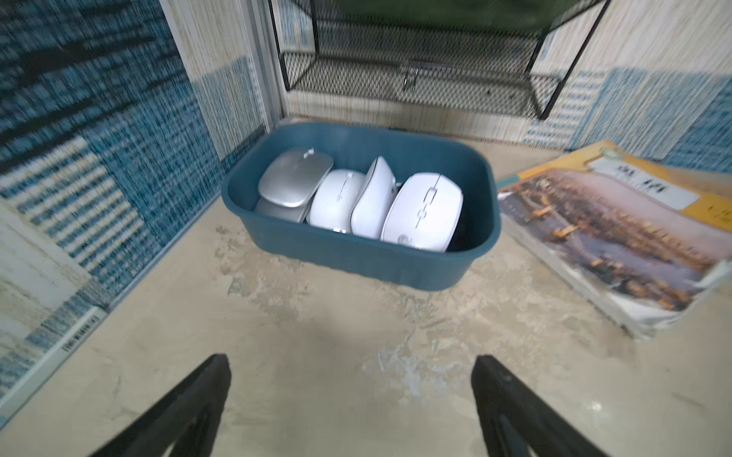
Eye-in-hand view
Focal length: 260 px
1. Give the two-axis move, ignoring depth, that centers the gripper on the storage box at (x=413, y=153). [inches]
right by 2.7 inches, then up by 0.7 inches
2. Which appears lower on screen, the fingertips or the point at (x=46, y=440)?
the point at (x=46, y=440)
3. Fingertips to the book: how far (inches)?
12.6 inches
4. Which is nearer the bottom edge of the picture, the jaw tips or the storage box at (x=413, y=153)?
the jaw tips
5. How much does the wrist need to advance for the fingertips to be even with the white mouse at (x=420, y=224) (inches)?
5.1 inches
